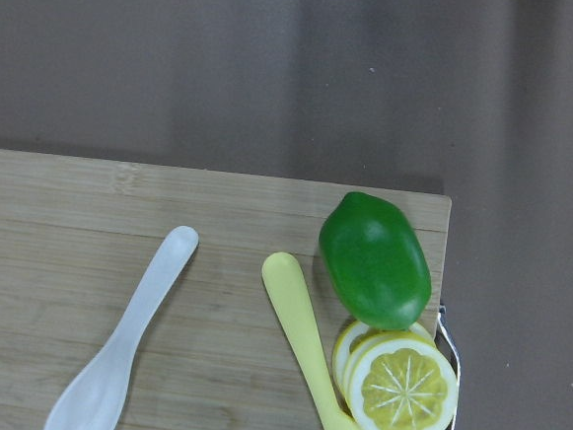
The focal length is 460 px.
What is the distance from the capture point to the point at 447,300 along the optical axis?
0.27 metres

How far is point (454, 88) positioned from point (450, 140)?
1.21 inches

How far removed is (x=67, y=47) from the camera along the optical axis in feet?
0.92

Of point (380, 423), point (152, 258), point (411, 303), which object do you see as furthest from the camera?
point (152, 258)

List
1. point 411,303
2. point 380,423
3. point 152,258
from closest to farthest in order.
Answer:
1. point 411,303
2. point 380,423
3. point 152,258

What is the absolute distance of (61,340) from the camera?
0.889 feet

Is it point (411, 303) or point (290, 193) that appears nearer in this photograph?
point (411, 303)

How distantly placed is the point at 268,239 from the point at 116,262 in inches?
3.57

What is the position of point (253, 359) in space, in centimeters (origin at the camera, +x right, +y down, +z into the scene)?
(-1.9, 8.3, 26.4)

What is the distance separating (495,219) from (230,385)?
0.600 ft

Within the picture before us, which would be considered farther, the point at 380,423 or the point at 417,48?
the point at 417,48

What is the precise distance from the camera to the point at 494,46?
0.871ft

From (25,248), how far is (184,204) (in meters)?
0.10

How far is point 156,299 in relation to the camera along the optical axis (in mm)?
250

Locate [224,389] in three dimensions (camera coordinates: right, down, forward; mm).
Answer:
(-36, 101, 266)

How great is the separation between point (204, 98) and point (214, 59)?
24mm

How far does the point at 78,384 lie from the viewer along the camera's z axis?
261mm

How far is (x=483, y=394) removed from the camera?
27.3 centimetres

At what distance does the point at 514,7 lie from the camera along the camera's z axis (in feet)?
0.87

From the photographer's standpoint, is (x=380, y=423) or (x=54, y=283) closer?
(x=380, y=423)

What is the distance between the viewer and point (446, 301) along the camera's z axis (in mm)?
272

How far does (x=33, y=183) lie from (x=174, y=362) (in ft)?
0.44

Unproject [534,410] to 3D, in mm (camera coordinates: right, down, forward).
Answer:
(146, 116, 271)
